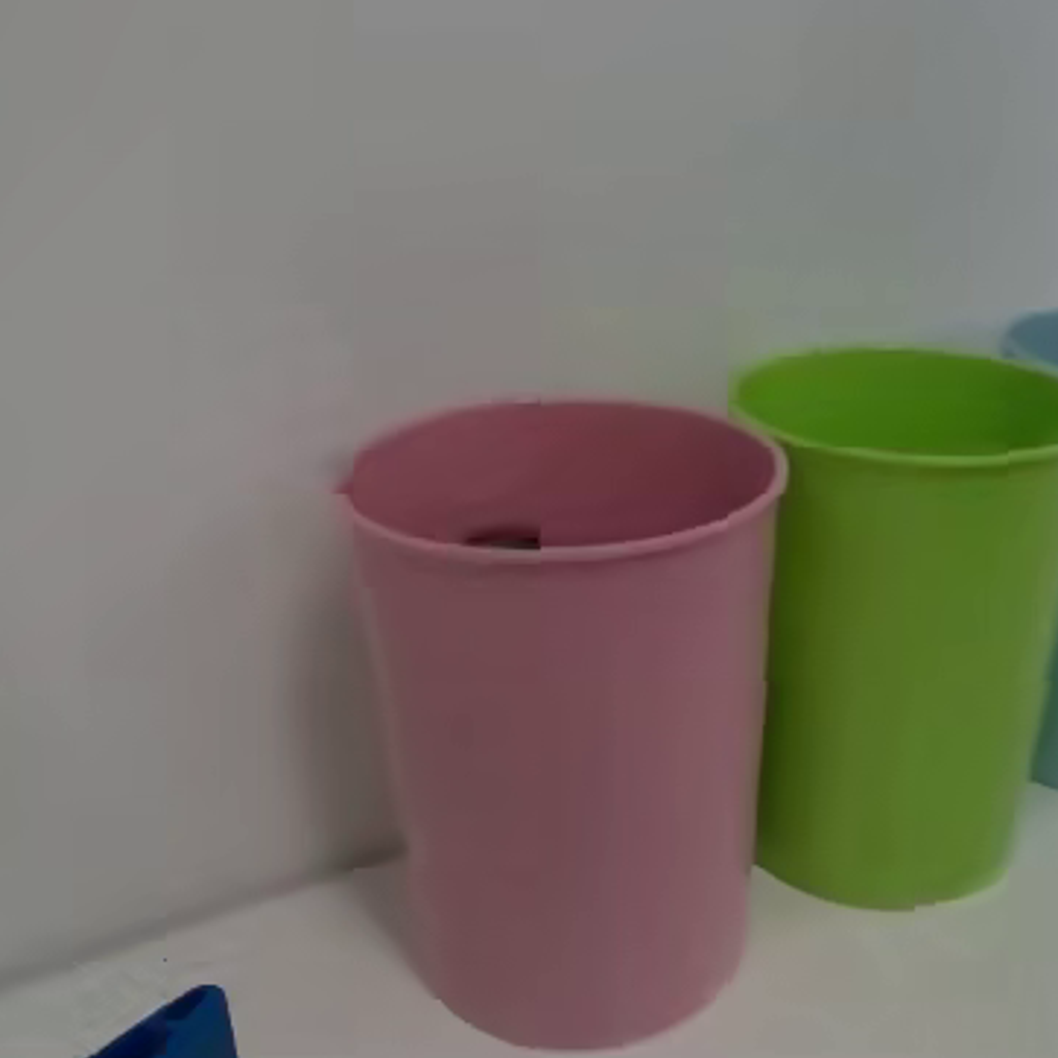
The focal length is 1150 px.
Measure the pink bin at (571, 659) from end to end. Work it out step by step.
Real size: about 26.7 cm
Edges: (565, 401), (565, 1044)
Size in the image = 1044 - 401 = 643 px
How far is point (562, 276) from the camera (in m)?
0.488
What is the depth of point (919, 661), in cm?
47.4
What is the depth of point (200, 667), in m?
0.483
